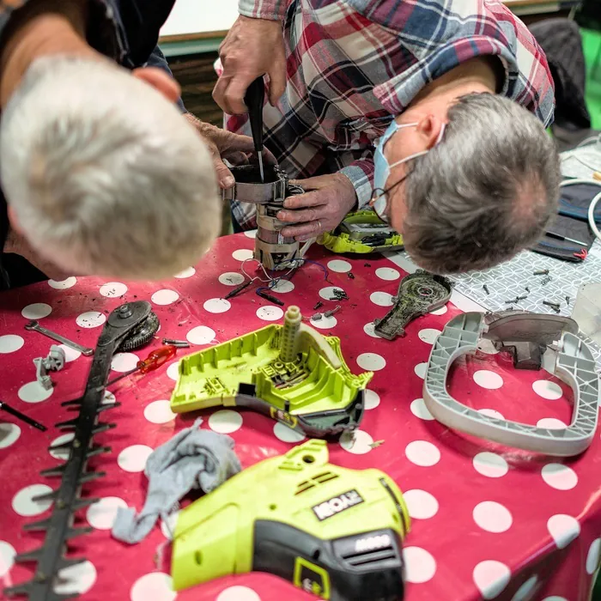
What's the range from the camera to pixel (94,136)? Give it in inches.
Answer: About 31.0 inches
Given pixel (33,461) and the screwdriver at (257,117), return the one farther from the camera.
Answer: The screwdriver at (257,117)
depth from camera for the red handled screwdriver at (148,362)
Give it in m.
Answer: About 1.199 meters
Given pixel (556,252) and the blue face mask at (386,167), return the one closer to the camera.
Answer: The blue face mask at (386,167)
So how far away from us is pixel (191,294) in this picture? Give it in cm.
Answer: About 134.9 centimeters
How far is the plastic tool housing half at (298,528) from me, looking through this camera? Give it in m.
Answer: About 0.975 meters
